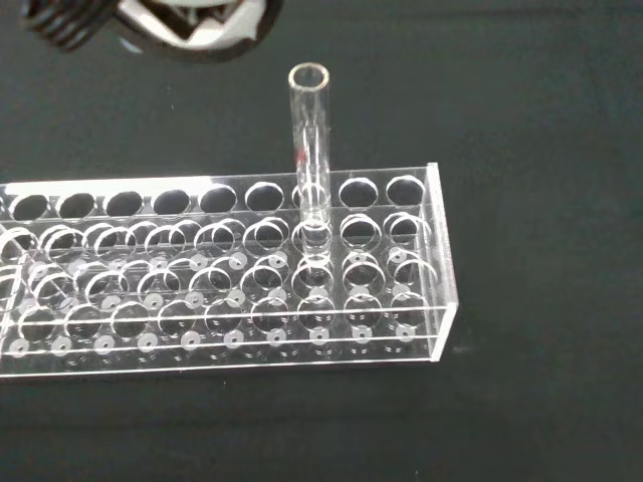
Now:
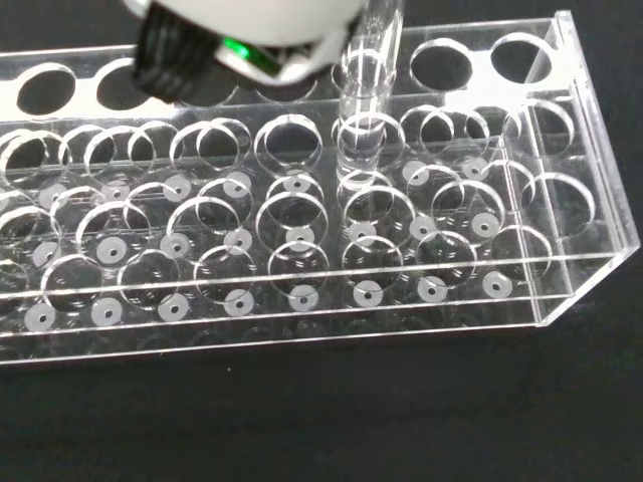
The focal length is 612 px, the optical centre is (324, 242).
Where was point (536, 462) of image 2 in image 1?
[422, 449]
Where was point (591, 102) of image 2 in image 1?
[442, 218]
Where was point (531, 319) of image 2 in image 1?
[427, 356]
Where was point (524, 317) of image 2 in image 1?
[423, 354]
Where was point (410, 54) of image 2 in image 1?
[340, 186]
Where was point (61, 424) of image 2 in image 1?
[113, 413]
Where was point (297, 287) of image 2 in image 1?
[272, 330]
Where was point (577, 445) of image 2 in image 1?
[451, 439]
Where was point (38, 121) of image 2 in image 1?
[117, 219]
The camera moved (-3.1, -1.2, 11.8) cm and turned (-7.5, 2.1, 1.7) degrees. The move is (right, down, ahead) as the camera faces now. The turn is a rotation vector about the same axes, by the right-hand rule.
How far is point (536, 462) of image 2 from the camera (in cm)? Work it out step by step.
Match in image 1: (422, 449)
Lens distortion: small
Without the rotation = (422, 449) rotated by (7.5, -2.1, -1.7) degrees = (401, 360)
Disparity in x = 401 - 536 = -135 px
Pixels from centre = 401 - 324 = 77 px
Depth = (focal length · move right - pixels from centre · move ahead) / disparity = (612 · (-3.1) - 77 · 11.8) / (-135) = (-1897.2 - 908.6) / (-135) = -2805.8 / (-135) = 20.8 cm
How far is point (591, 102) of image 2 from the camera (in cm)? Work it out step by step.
Match in image 1: (442, 218)
Lens distortion: small
Without the rotation = (442, 218) rotated by (7.5, -2.1, -1.7) degrees = (418, 134)
Disparity in x = 418 - 591 = -173 px
Pixels from centre = 418 - 324 = 94 px
Depth = (focal length · move right - pixels from centre · move ahead) / disparity = (612 · (-3.1) - 94 · 11.8) / (-173) = (-1897.2 - 1109.2) / (-173) = -3006.4 / (-173) = 17.4 cm
